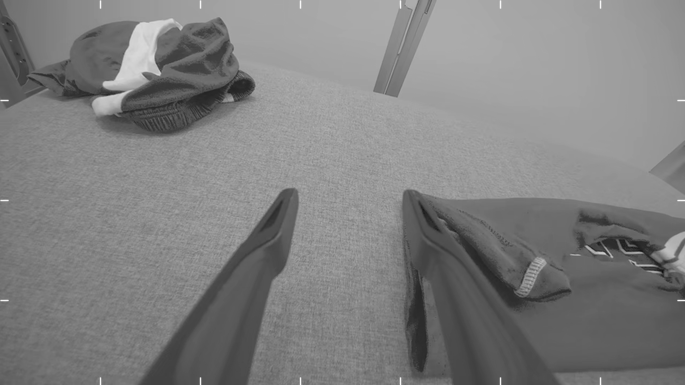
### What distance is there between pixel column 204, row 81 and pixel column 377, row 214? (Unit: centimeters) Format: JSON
{"estimate_cm": 19.1}

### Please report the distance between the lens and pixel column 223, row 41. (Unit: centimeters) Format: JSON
{"estimate_cm": 24.6}

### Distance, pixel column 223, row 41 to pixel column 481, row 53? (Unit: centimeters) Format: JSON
{"estimate_cm": 65.4}

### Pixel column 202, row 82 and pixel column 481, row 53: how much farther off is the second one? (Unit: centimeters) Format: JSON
{"estimate_cm": 43.4}

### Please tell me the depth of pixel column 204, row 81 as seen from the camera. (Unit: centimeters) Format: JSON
{"estimate_cm": 22.7}

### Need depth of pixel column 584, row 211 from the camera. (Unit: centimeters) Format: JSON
{"estimate_cm": 23.5}

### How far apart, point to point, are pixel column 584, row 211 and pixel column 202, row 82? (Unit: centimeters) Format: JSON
{"estimate_cm": 36.6}

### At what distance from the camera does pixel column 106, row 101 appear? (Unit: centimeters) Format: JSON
{"estimate_cm": 19.8}

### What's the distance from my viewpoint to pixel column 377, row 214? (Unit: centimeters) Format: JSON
{"estimate_cm": 21.0}

